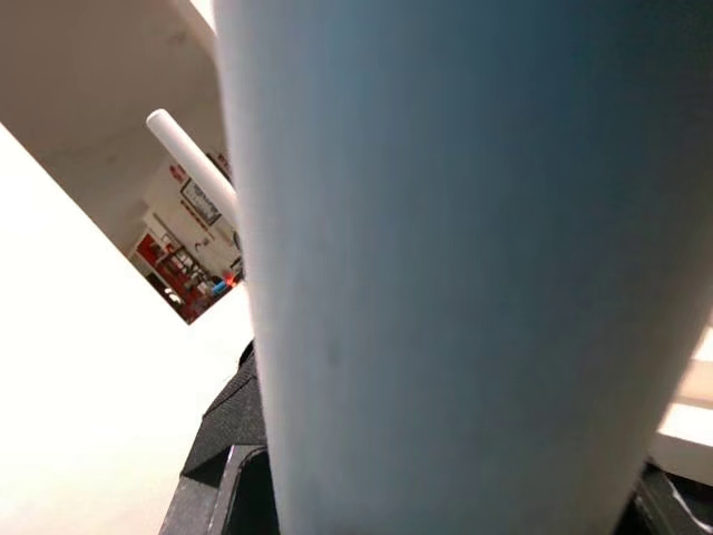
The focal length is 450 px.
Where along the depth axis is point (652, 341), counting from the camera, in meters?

0.050 m

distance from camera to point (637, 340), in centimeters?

4.9 cm

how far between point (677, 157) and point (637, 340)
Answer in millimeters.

19 mm

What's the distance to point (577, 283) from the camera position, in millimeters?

45 mm

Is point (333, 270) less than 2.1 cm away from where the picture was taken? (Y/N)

N

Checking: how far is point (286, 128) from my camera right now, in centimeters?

4.7 cm

